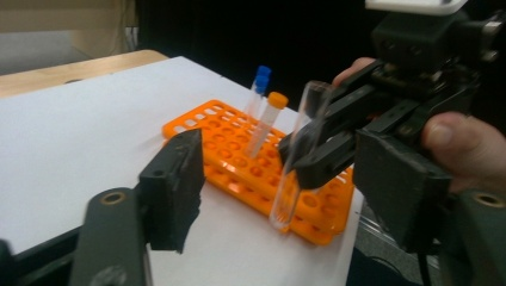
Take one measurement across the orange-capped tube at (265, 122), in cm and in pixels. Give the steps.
Actual size: about 8.4 cm
Opposite edges: (249, 156), (280, 94)
Apparent size = sqrt((280 - 249)^2 + (156 - 94)^2) = 69 px
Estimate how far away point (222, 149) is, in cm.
31.8
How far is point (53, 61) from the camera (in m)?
1.720
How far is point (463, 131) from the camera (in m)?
0.151
